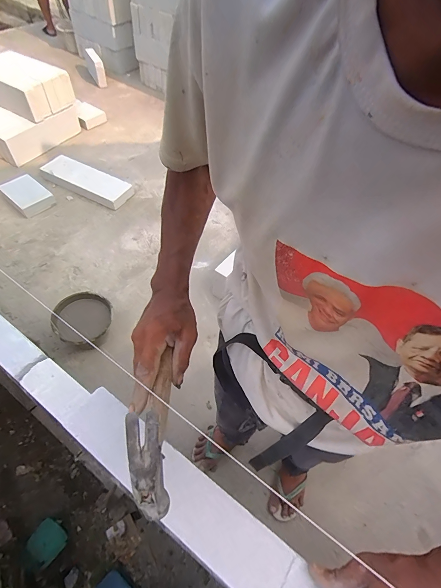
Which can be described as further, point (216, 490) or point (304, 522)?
point (304, 522)

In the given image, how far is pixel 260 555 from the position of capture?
37.1 cm

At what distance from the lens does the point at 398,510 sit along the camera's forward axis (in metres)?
1.095

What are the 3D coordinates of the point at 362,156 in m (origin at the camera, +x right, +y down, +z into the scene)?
(0.076, -0.074, 0.168)

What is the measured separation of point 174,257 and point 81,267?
1400 millimetres

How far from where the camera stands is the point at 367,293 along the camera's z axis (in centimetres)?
22.2

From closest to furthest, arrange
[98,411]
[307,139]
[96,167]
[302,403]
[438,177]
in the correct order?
[438,177] < [307,139] < [302,403] < [98,411] < [96,167]

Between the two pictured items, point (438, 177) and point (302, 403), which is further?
point (302, 403)

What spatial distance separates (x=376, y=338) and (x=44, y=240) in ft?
6.202

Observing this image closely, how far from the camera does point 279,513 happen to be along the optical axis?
3.514 feet

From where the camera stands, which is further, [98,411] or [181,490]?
[98,411]

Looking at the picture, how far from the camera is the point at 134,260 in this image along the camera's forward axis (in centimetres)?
169.5

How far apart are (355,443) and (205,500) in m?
0.204

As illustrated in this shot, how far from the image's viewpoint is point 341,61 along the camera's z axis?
0.156 metres

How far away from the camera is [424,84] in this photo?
13.7 cm

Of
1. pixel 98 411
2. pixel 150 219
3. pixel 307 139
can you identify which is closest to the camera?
pixel 307 139

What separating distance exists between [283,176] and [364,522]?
1.310 meters

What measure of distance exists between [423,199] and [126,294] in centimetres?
147.8

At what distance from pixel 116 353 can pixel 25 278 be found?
0.678 m

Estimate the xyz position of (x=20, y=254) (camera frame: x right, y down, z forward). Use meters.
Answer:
(-1.068, -0.209, 1.668)

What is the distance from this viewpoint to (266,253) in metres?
0.272

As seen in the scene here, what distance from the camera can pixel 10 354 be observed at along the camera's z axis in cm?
68.6

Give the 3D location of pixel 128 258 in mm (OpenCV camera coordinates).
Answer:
(-500, -191, 1692)
